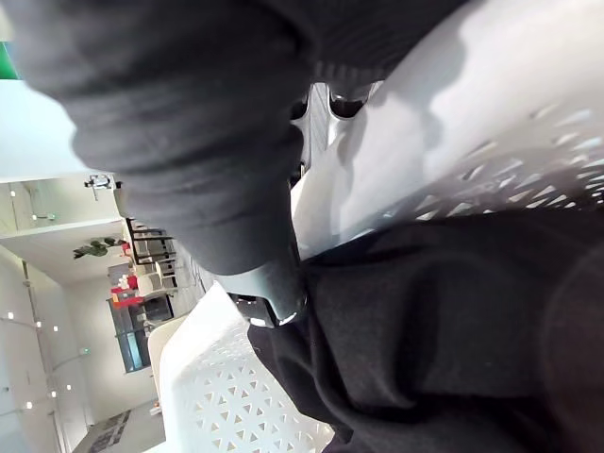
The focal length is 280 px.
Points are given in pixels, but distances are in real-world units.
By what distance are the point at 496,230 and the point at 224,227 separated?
86 mm

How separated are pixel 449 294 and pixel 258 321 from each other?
5.9 cm

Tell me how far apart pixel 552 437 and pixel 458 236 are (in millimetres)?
57

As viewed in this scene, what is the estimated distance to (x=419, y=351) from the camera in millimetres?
81

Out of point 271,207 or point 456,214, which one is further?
point 456,214

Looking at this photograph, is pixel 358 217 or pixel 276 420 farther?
pixel 276 420

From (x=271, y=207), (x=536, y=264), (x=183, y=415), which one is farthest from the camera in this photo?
(x=183, y=415)

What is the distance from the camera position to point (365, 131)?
0.235 feet

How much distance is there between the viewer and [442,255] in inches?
3.37

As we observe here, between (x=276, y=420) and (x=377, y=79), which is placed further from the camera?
(x=276, y=420)

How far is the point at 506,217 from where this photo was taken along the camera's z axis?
96 millimetres

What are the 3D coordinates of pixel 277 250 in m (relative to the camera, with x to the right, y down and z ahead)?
(-0.004, 0.004, 0.073)

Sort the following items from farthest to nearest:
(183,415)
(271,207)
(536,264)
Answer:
(183,415) > (536,264) > (271,207)

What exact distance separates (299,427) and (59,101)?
24.4 cm

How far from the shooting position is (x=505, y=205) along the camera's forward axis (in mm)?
102

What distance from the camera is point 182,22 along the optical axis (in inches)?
1.41

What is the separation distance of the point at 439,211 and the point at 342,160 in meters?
0.04

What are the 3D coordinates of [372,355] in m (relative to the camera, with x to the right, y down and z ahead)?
(0.022, 0.033, 0.078)

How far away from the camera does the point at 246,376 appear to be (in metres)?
0.22

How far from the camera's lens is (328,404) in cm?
8.6

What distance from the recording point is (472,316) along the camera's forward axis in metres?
0.08

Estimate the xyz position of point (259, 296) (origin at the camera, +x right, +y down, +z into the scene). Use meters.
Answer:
(-0.010, 0.017, 0.081)

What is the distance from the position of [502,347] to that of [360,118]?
0.242 feet
